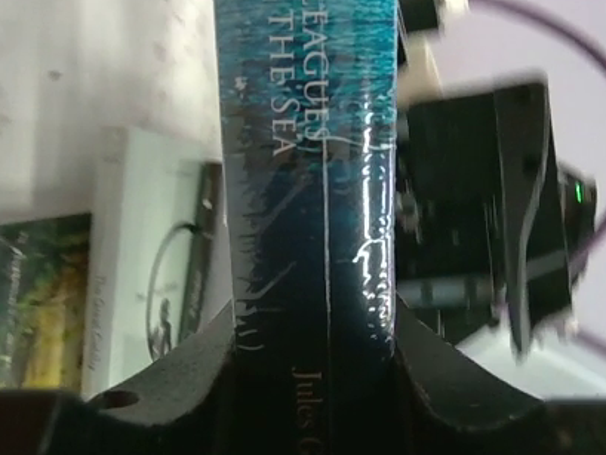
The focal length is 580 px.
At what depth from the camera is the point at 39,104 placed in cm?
32.4

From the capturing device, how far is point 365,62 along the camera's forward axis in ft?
0.271

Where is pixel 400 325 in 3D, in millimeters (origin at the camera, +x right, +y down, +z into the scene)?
(19, 19, 111)

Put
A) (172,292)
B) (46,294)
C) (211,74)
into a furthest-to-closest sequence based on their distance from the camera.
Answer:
(211,74), (172,292), (46,294)

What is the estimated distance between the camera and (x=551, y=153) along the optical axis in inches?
9.47

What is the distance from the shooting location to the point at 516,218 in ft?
0.694

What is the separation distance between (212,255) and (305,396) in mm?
377

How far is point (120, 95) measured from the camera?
0.386 metres

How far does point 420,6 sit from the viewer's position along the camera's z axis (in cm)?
26.6

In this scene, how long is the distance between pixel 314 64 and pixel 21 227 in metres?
0.270

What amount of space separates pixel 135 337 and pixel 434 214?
0.652 feet

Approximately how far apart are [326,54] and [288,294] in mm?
36

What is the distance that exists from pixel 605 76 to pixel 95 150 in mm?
654

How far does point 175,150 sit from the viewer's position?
385 millimetres

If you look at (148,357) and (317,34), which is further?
(148,357)

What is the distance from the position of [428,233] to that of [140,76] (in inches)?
9.43

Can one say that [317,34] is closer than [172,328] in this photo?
Yes

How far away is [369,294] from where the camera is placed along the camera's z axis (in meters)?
0.091

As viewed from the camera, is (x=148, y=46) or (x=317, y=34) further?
(x=148, y=46)

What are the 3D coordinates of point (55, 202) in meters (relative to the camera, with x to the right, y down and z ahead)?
(-0.146, -0.015, 0.345)

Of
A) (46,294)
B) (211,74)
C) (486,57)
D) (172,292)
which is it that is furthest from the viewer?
(486,57)

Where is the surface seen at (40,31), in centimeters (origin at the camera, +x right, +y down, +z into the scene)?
(-14.3, -10.7, 31.8)

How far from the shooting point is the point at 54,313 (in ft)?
1.100
